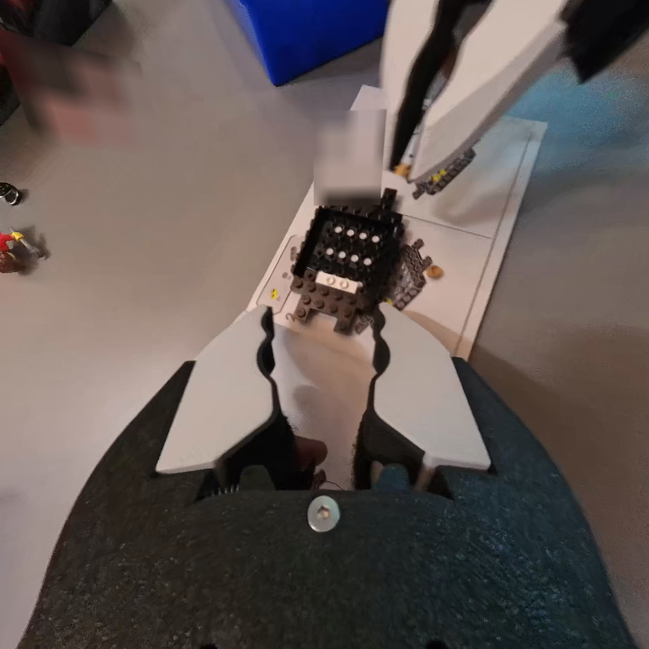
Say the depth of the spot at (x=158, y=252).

7.4 in

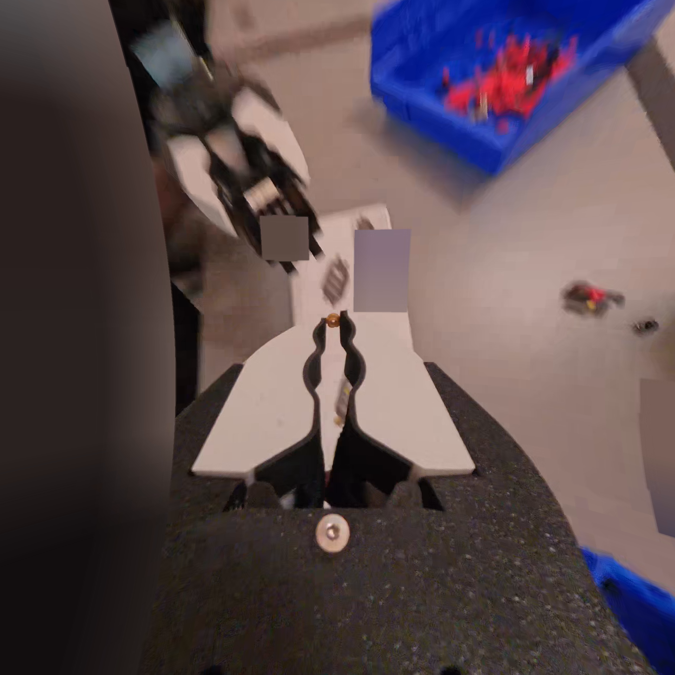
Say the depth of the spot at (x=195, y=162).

8.8 in

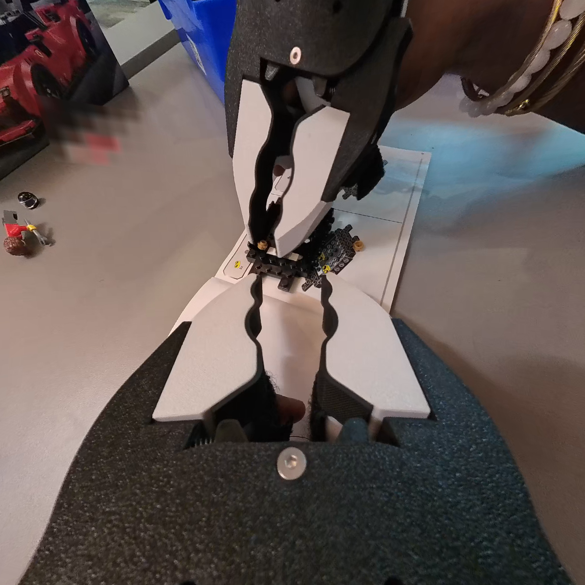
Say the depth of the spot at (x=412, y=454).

2.0 in

